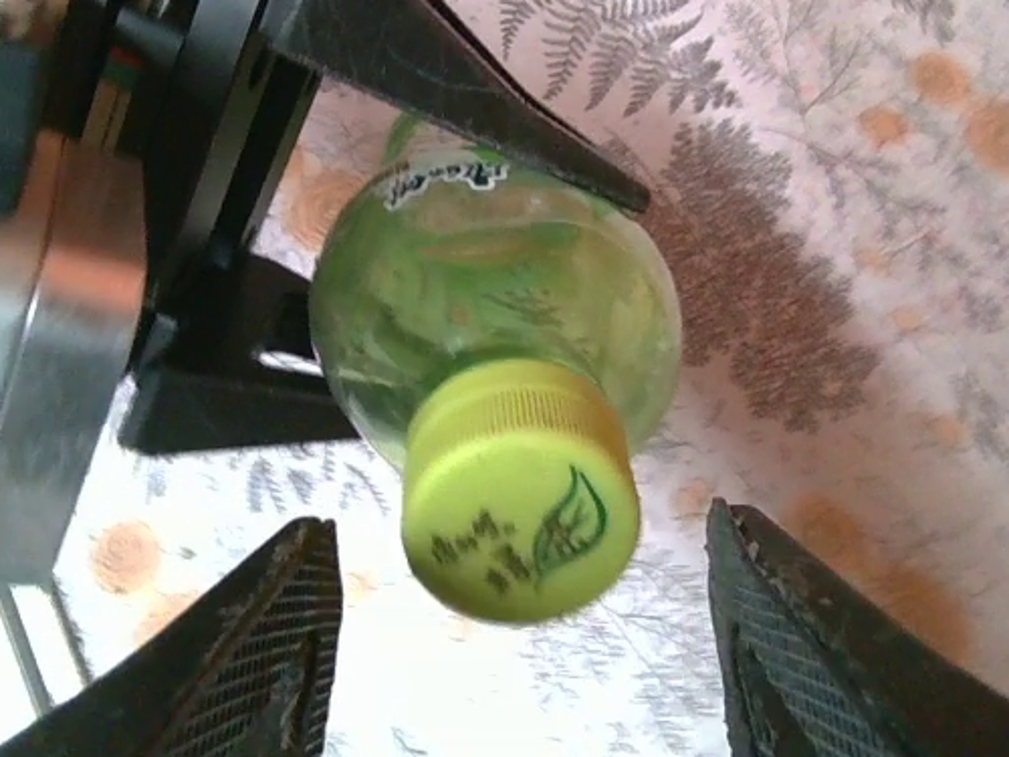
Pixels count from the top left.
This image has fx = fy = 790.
Question: Which way does the yellow-green cap at (519, 505) have to go in the picture to reach the green bottle? Up or down?
A. down
B. up
Answer: B

Question: I'm curious, is the yellow-green cap at (519, 505) narrower than 1 cm?
A. Yes
B. No
Answer: B

